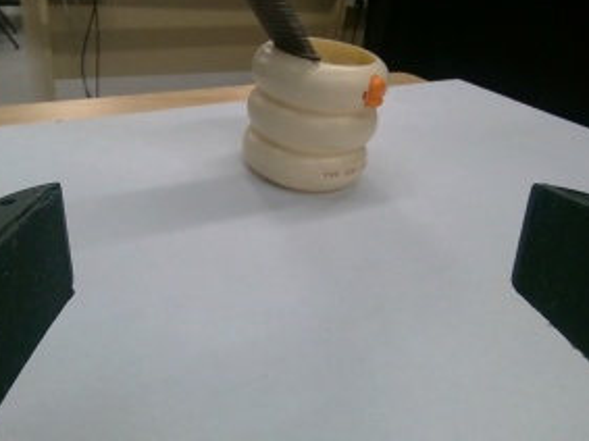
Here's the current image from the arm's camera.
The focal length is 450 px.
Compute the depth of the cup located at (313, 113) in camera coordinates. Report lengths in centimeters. I'd say 31.9cm.
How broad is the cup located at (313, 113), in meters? The cup located at (313, 113): about 0.094m.
